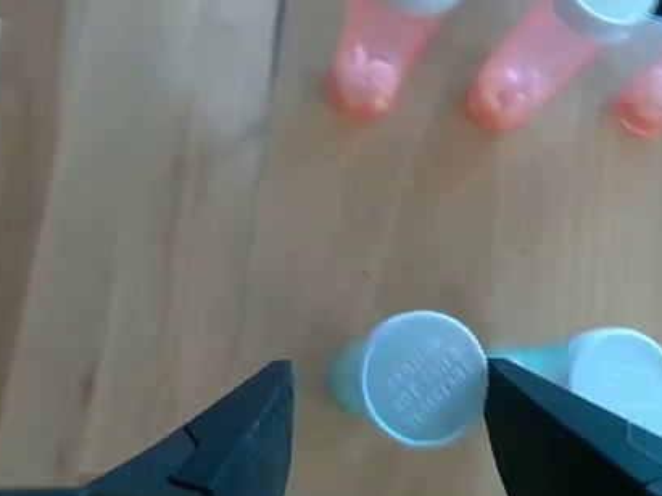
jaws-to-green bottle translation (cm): right 0.4, then up 0.4, then back 0.6
